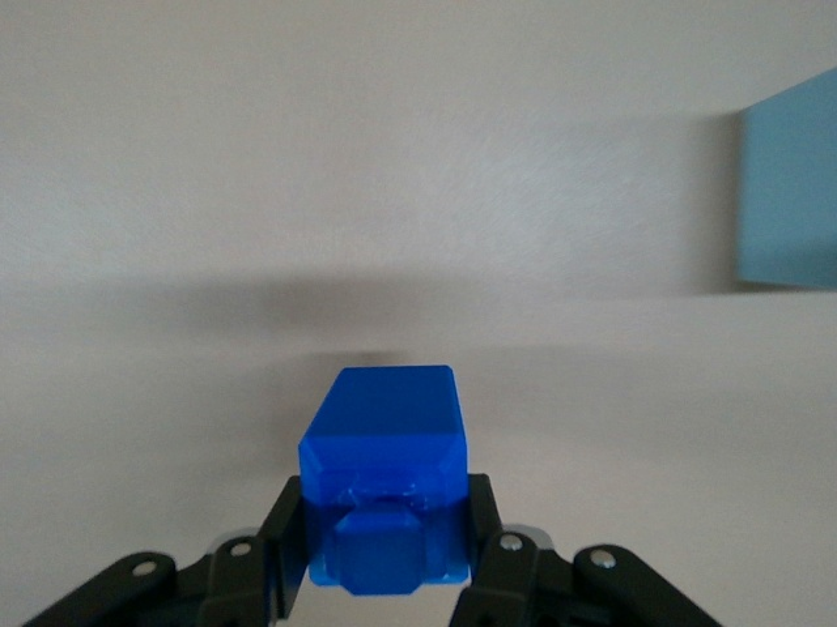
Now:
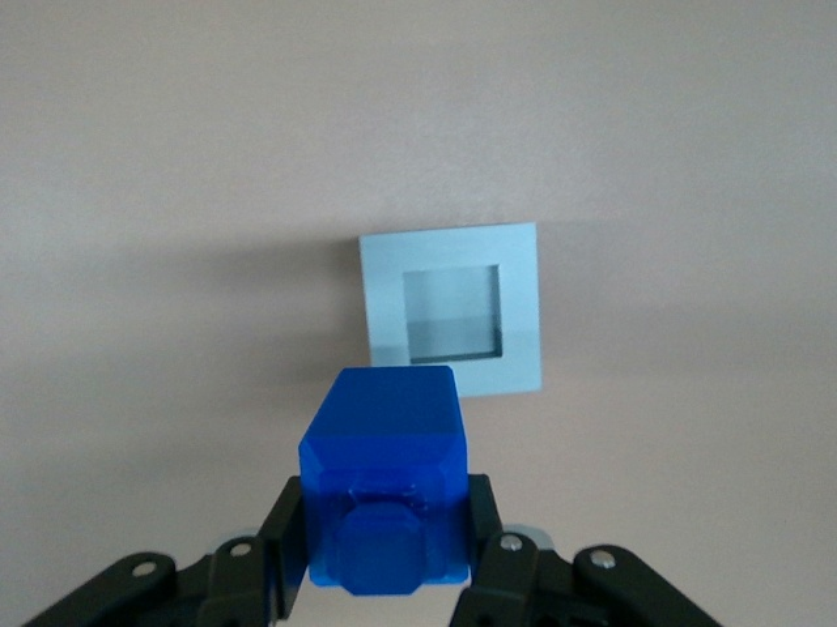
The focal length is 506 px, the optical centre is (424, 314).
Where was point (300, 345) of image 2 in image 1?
[638, 252]
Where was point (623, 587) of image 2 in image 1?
on the gripper
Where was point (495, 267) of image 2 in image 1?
out of view
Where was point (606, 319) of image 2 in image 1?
out of view
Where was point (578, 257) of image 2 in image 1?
out of view
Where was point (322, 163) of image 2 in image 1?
[692, 28]
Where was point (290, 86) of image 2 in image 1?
out of view
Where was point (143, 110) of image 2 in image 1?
out of view
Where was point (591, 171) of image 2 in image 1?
out of view
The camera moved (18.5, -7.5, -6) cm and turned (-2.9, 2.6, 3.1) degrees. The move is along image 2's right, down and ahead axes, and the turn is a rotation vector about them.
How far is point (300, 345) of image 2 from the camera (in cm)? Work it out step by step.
Same point in image 1: (638, 252)
Lens distortion: small
Without the rotation = (638, 252) rotated by (2.9, -2.6, -3.1) degrees = (609, 216)
Shift in x = 609 - 300 = 309 px
Pixels from centre = 609 - 424 = 185 px
Depth = (focal length * move right - pixels from centre * move ahead) / shift = (506 * 18.5 - 185 * (-6)) / 309 = (9361 - (-1110)) / 309 = 10471 / 309 = 33.9 cm
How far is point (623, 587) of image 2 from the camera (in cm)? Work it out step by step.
Same point in image 1: it moves with the camera, so can't triangulate
Depth by eye ≈ 9.0 cm
